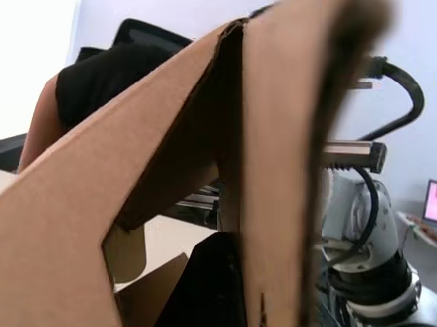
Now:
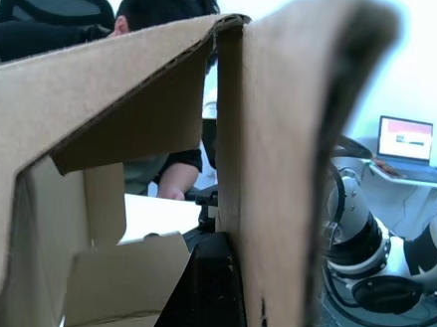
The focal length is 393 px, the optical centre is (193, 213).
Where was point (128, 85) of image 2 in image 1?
moved
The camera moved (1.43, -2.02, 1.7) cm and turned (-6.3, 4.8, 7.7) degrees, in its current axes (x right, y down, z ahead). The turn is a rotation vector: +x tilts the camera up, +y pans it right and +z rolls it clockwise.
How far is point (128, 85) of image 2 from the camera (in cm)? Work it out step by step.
In image 1: it moved, so can't triangulate
Depth ~ 5.4 cm
